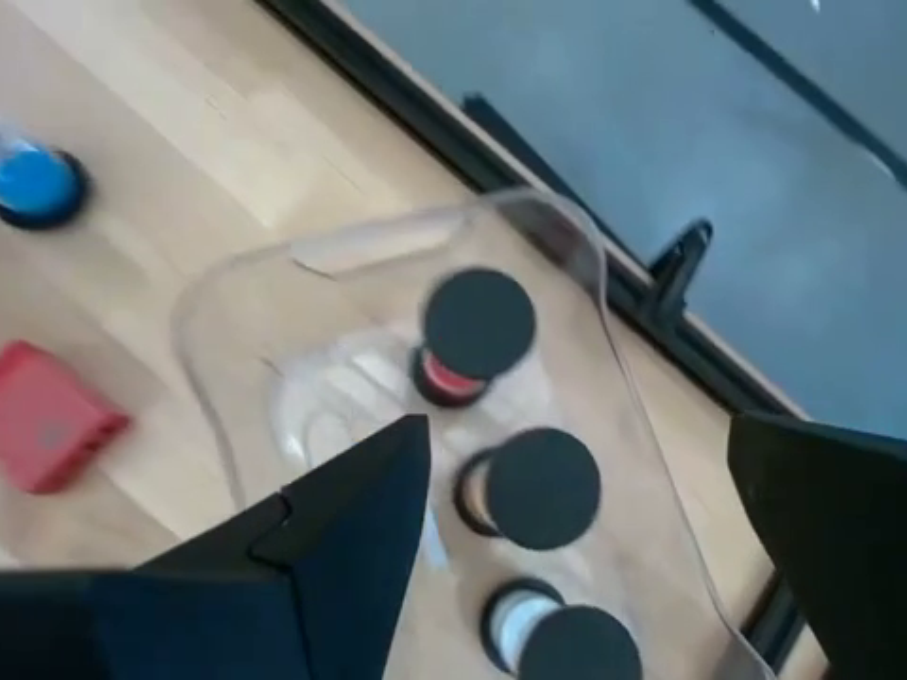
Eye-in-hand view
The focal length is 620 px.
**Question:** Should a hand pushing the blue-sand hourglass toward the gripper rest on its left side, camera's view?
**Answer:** Yes.

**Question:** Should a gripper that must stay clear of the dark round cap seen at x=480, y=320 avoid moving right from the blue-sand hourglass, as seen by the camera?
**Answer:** Yes.

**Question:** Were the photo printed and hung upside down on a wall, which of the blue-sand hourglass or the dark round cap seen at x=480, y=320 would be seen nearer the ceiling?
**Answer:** The dark round cap.

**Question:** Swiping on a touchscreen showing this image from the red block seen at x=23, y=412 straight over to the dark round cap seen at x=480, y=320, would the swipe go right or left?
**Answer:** Right.

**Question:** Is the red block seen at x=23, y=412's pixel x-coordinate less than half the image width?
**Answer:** Yes.

